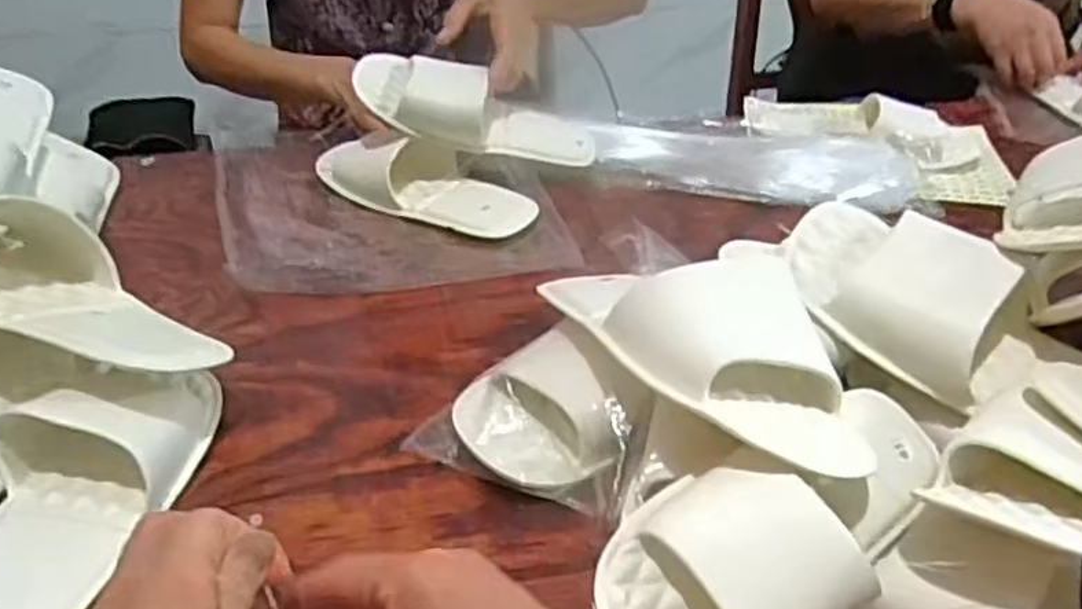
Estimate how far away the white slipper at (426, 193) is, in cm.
80.6
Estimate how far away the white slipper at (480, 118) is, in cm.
82.2
